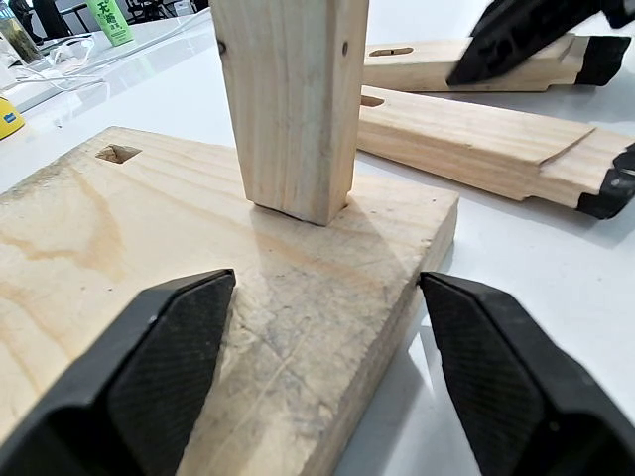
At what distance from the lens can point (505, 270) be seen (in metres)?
0.12

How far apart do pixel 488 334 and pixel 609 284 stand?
0.256ft

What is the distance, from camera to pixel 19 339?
0.345ft

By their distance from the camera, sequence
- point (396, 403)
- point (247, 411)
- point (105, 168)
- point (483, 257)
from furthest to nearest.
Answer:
1. point (105, 168)
2. point (483, 257)
3. point (396, 403)
4. point (247, 411)

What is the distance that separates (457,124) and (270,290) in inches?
5.06

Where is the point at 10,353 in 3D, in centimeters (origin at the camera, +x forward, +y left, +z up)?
(10.2, 10.8, -3.3)

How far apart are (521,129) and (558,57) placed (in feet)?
0.30

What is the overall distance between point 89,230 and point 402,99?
0.18 metres

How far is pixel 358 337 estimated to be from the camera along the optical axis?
8.2cm

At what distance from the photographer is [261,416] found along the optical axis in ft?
0.24

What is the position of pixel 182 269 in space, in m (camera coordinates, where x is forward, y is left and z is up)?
(0.112, 0.053, -0.004)

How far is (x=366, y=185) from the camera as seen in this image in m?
0.12

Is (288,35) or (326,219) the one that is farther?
(326,219)

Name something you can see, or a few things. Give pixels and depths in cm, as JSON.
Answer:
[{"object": "standing leg", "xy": [292, 99], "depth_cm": 10.0}]

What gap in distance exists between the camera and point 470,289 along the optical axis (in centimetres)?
7.3

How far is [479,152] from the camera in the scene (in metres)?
0.14

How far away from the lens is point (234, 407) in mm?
76

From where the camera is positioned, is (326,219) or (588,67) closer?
(326,219)
